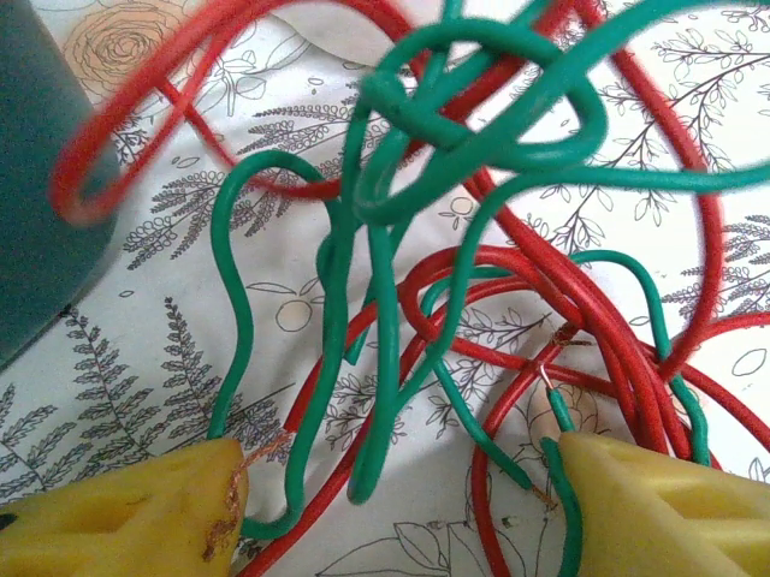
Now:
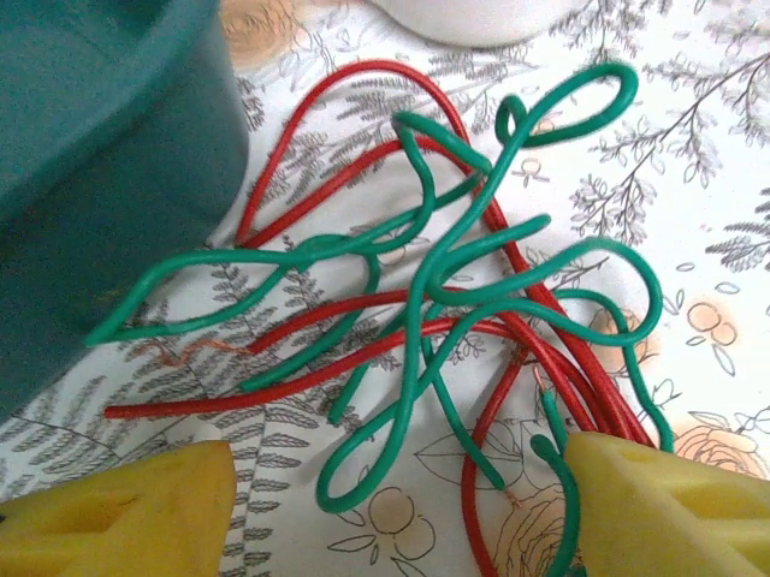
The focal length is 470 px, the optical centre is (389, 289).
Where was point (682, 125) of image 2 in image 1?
[631, 155]
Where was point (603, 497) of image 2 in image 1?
on the gripper
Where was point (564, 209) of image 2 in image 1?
hidden
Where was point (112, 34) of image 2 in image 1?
out of view
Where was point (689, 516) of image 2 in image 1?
on the gripper
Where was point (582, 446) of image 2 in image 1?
on the gripper
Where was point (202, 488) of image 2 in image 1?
on the gripper
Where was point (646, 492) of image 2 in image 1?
on the gripper
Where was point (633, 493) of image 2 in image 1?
on the gripper
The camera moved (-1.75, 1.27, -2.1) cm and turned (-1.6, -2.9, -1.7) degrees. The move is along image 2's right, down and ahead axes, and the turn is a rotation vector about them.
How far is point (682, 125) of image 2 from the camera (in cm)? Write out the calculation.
Same point in image 1: (631, 155)
Lens distortion: small
Without the rotation = (631, 155) rotated by (1.6, 2.9, 1.7) degrees = (668, 145)
Parallax in y = 145 − 125 = 20 px
Pixels from centre = 145 − 289 = -144 px
Depth = (focal length × move down − pixels from centre × move ahead) / parallax = (470 × 1.27 − (-144) × (-2.1)) / 20 = (596.9 − 302.4) / 20 = 294.5 / 20 = 14.7 cm
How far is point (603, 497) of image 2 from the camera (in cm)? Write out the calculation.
Same point in image 1: it moves with the camera, so can't triangulate
Estimated depth ≈ 7.7 cm
